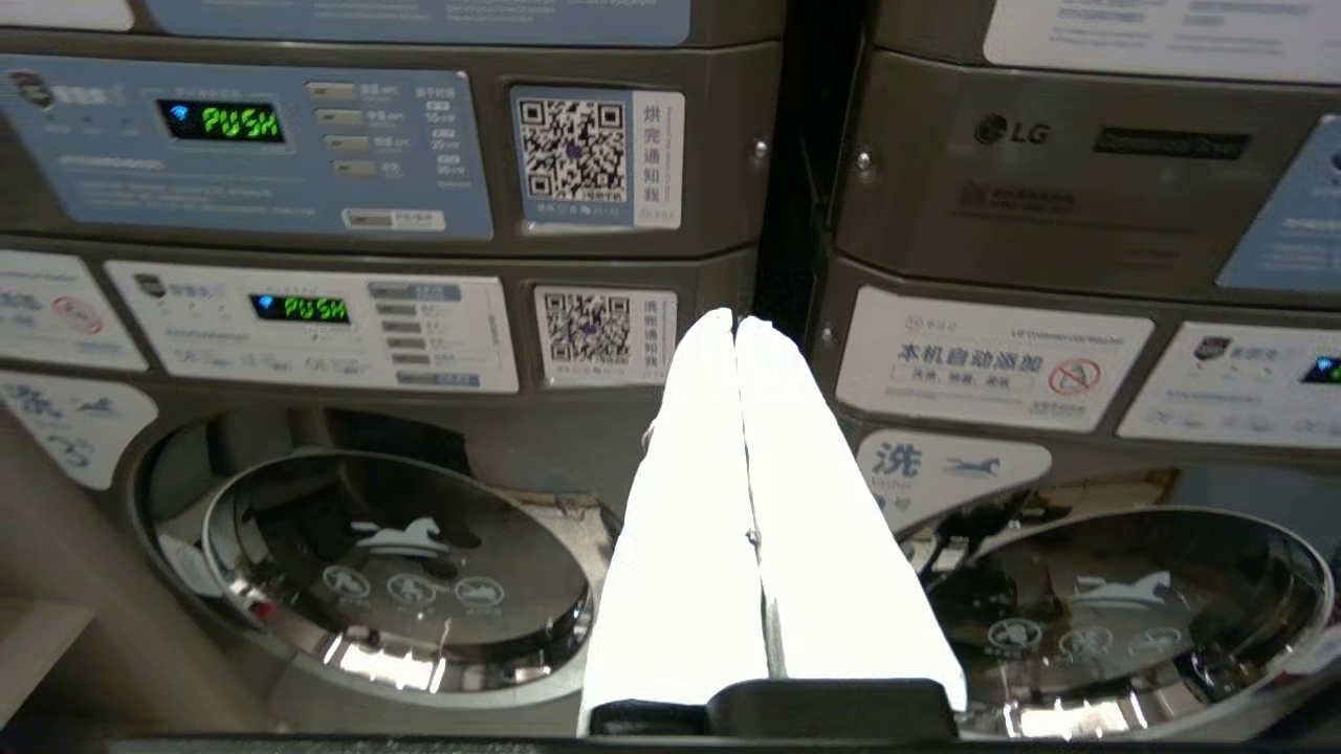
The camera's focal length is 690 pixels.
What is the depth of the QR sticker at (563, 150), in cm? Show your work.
Physical size: about 6.0 cm
Opposite edges: (523, 150), (624, 150)
Size in the image = 624 - 523 = 101 px
Distance from the camera = focal length * physical size / size in the image = 690 * 6.0 / 101 = 41.0 cm
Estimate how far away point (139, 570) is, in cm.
79.7
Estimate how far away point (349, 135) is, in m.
0.398
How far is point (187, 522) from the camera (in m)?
0.722
